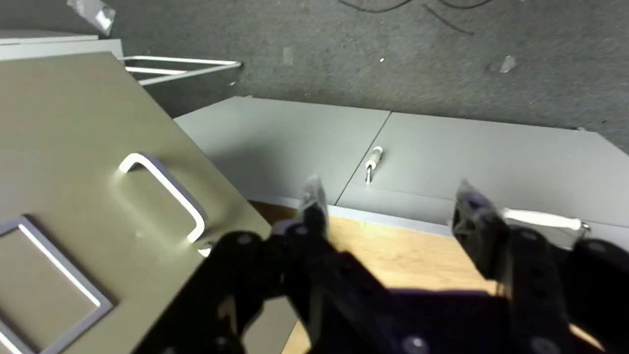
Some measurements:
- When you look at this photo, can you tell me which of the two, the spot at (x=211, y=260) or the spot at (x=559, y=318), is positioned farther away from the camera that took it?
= spot at (x=211, y=260)
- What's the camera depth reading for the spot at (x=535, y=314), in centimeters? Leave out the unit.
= 7.8
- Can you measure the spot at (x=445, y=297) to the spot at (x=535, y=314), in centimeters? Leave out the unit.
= 2.2
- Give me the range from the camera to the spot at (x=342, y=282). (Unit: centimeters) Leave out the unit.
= 8.9
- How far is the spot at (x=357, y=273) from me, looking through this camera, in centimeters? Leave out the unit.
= 9.4
